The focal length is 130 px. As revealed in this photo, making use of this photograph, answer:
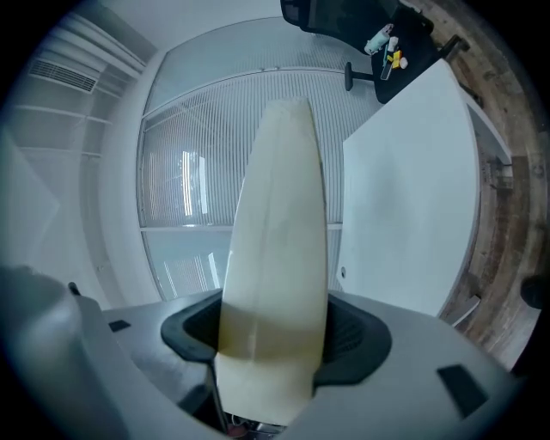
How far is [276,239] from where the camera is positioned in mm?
90

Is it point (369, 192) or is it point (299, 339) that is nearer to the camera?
point (299, 339)

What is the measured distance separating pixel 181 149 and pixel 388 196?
1120 mm

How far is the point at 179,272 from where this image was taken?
880mm

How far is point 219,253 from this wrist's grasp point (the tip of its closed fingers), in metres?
0.816

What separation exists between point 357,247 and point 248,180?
57.2 cm

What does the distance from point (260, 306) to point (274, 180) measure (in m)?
0.094

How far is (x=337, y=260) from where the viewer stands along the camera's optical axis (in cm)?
74.0

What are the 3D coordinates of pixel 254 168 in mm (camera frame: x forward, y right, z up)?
(112, -19, 47)

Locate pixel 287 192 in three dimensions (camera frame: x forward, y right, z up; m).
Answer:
(0.101, 0.009, 0.022)

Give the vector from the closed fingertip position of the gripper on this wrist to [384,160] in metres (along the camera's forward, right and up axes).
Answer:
(0.189, 0.325, 0.230)

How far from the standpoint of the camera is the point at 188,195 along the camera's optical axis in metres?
0.757

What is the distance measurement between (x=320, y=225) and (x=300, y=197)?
0.027 meters

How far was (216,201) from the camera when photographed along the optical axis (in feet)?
2.464

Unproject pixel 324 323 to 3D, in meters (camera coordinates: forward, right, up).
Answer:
(0.065, 0.030, -0.064)

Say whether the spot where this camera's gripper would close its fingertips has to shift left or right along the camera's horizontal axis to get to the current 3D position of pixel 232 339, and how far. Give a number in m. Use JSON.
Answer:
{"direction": "left", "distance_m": 0.021}

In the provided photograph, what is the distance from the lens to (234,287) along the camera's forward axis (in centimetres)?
7.9

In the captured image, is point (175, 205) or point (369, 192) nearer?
point (369, 192)

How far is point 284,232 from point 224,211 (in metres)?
0.743

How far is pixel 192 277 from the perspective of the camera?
0.870 m

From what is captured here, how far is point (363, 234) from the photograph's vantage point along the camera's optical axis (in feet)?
1.518

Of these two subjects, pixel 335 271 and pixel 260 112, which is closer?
pixel 260 112

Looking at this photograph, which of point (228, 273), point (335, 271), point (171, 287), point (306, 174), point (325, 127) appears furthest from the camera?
point (171, 287)

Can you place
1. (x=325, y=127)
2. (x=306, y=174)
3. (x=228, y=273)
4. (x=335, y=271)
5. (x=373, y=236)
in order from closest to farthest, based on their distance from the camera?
(x=228, y=273) → (x=306, y=174) → (x=373, y=236) → (x=325, y=127) → (x=335, y=271)

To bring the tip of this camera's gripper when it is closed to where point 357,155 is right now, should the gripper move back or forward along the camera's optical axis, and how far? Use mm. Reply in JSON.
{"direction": "forward", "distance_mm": 346}

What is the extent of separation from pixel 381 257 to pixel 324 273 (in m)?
0.407

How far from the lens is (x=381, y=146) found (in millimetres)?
292
